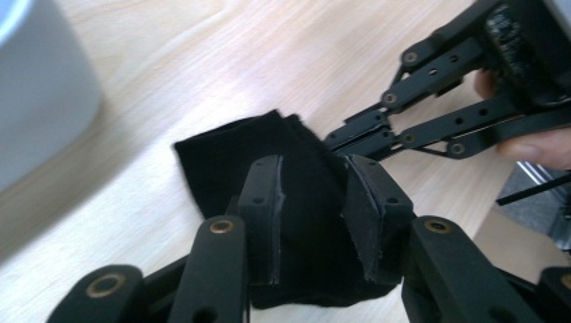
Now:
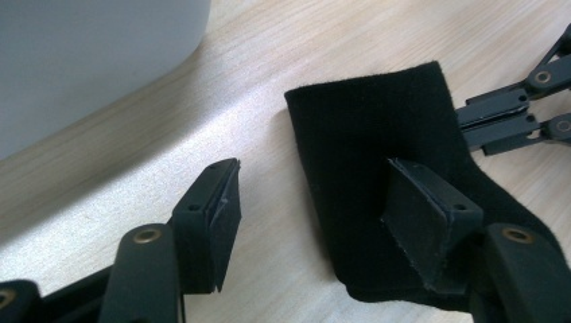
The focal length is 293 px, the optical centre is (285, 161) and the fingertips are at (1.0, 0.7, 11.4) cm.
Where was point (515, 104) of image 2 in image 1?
[373, 123]
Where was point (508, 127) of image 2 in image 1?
[372, 142]
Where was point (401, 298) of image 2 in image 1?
[292, 301]
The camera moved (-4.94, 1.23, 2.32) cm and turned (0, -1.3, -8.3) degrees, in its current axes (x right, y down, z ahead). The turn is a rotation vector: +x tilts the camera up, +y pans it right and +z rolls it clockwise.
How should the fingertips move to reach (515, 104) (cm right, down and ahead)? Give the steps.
Match in image 1: (373, 123)
Lens distortion: small
Without the rotation = (373, 123) rotated by (0, 1.3, 8.3) degrees = (385, 136)
Shift in x = 385 - 515 = -130 px
Pixels from centre = 385 - 285 = 100 px
Depth = (focal length * move right - pixels from centre * move ahead) / shift = (293 * (-4.94) - 100 * 2.32) / (-130) = (-1447.42 - 232) / (-130) = -1679.42 / (-130) = 12.9 cm
Right of the camera = (x - centre x) * depth / focal length = (515 - 285) * 12.9 / 293 = 10.1 cm
Down from the camera = (y - centre y) * depth / focal length = (104 - 161) * 12.9 / 293 = -2.5 cm
From the fingertips = (right, down, depth) - fingertips = (10.1, -2.5, 12.9) - (1.0, 0.7, 11.4) = (9.1, -3.2, 1.5) cm
Between the fingers? no
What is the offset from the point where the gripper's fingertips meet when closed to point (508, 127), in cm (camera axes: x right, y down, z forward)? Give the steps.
Match in image 1: (372, 142)
Lens distortion: small
Without the rotation = (372, 142) rotated by (0, 1.3, 8.3) degrees = (381, 155)
Shift in x = 381 - 508 = -127 px
Pixels from centre = 381 - 285 = 96 px
Depth = (focal length * move right - pixels from centre * move ahead) / shift = (293 * (-4.94) - 96 * 2.32) / (-127) = (-1447.42 - 222.72) / (-127) = -1670.14 / (-127) = 13.2 cm
Right of the camera: about 10.2 cm
Down from the camera: about -1.6 cm
From the fingertips = (right, down, depth) - fingertips = (10.2, -1.6, 13.2) - (1.0, 0.7, 11.4) = (9.2, -2.3, 1.8) cm
Between the fingers? no
